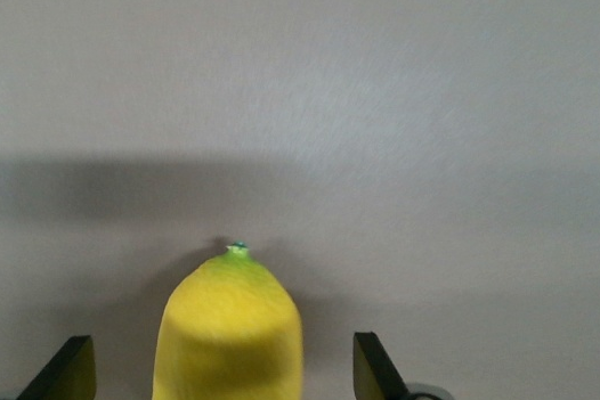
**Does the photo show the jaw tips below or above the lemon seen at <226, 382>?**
above

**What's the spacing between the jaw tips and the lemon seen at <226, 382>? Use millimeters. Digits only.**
20

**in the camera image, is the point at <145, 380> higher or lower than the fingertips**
lower

